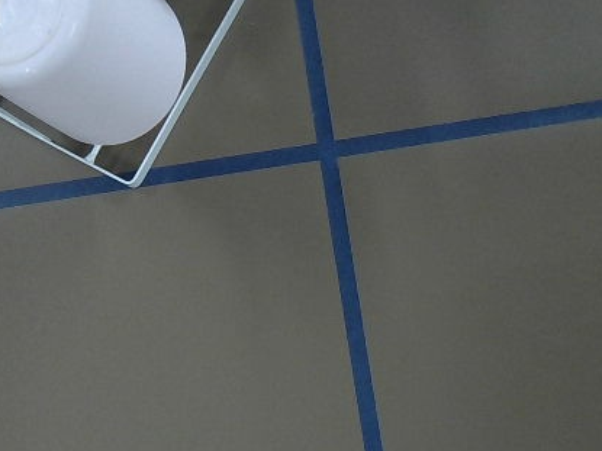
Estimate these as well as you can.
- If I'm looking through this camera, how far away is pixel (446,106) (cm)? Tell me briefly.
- 39.1 cm from the camera.
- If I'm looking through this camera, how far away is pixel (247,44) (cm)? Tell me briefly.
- 39.2 cm from the camera.
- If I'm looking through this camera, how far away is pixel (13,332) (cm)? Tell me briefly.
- 37.4 cm from the camera.
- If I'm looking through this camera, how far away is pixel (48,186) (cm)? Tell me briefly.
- 38.2 cm from the camera.
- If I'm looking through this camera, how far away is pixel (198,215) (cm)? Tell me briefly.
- 38.3 cm from the camera.
